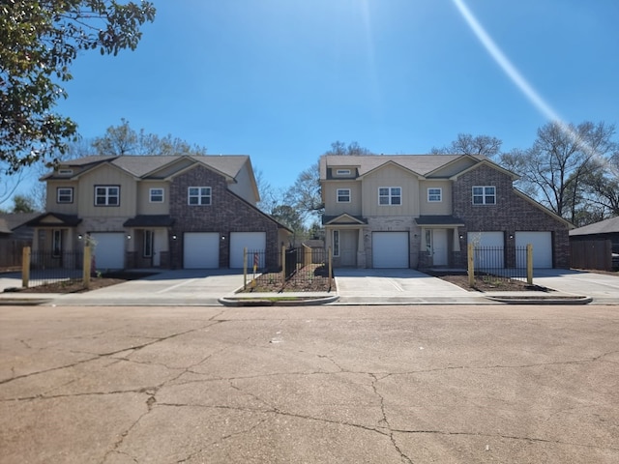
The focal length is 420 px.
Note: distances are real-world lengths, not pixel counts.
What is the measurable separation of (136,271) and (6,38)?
69.3 feet

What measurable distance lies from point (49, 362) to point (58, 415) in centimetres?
229

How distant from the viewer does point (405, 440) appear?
3.72 meters

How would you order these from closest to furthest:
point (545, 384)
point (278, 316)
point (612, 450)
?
point (612, 450), point (545, 384), point (278, 316)

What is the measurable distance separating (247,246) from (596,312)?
754 inches

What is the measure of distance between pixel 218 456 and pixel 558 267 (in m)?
28.6

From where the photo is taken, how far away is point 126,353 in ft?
22.2

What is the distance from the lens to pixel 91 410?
4426 millimetres

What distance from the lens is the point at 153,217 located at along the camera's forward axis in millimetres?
27125

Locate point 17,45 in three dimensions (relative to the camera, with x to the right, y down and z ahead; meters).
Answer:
(-4.02, -2.57, 5.76)

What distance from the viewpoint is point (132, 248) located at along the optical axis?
1045 inches

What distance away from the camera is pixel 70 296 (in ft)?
50.8

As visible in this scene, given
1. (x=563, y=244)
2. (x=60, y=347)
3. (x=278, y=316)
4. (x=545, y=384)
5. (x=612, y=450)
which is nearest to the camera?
(x=612, y=450)

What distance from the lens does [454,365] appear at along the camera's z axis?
19.9 ft

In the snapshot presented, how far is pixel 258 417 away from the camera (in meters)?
4.21

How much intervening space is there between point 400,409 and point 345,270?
2121cm

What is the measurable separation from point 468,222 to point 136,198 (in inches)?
857

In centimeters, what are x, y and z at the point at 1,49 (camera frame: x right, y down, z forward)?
(-389, -230, 527)

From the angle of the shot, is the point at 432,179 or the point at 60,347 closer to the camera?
the point at 60,347

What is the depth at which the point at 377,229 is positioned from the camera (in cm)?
2705

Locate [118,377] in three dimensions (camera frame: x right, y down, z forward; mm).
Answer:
(-2518, 1919, 5504)

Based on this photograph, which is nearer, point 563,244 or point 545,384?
point 545,384

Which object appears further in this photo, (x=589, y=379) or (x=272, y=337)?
(x=272, y=337)
